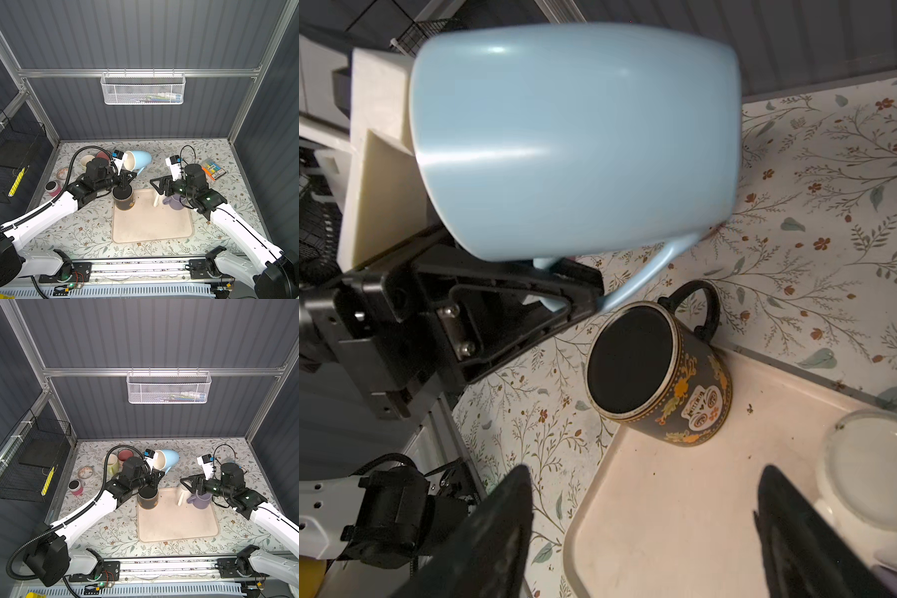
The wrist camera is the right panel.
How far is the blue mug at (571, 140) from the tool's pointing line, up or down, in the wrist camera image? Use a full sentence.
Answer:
In the eye-in-hand camera, the up/down gap between the gripper's aim and the blue mug at (571, 140) is 8.0 cm up.
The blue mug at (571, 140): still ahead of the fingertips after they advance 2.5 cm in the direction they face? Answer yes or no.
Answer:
yes
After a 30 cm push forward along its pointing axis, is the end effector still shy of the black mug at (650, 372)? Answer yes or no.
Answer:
no
